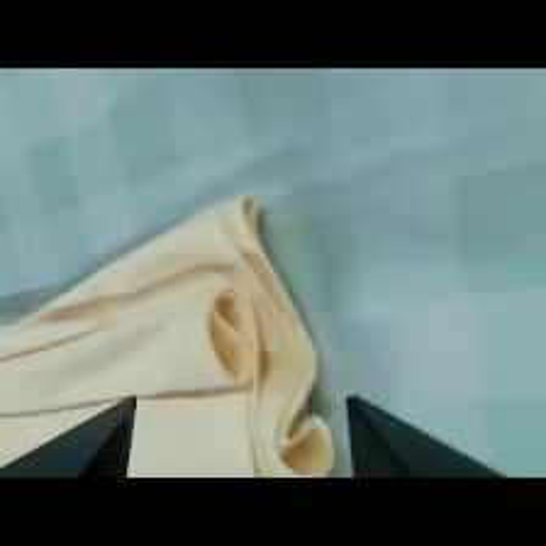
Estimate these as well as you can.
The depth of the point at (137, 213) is 0.295 meters.
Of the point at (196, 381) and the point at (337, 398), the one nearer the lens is the point at (337, 398).
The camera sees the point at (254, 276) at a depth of 0.259 meters.
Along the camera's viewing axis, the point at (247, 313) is 0.268 meters out.
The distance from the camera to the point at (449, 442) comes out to 0.227 meters.
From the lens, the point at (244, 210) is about 0.251 meters away.
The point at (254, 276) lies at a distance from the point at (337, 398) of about 0.068 meters.
